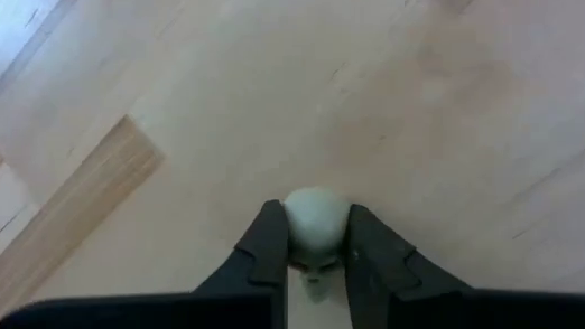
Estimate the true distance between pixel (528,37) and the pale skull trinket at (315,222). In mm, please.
78 mm
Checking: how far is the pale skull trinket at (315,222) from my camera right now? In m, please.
0.094 m
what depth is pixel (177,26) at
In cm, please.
12.0 cm
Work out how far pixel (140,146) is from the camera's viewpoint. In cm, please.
12.5 cm
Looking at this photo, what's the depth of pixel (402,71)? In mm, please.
107 mm
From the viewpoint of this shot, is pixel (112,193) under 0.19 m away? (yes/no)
yes
